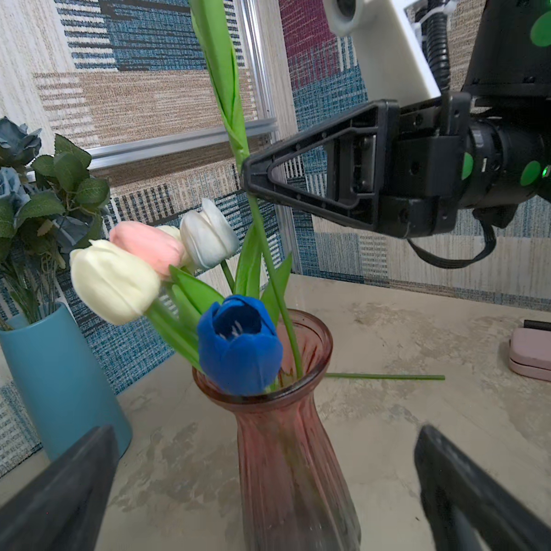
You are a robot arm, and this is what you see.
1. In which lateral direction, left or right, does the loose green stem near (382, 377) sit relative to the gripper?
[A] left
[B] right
B
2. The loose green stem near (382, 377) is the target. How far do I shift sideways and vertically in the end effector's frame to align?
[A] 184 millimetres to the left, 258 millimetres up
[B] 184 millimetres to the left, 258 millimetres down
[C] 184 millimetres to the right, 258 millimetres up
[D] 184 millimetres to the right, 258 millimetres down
D
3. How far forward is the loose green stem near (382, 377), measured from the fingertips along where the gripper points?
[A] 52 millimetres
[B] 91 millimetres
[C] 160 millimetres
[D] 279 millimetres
D
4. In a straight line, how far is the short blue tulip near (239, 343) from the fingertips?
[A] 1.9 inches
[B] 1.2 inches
B
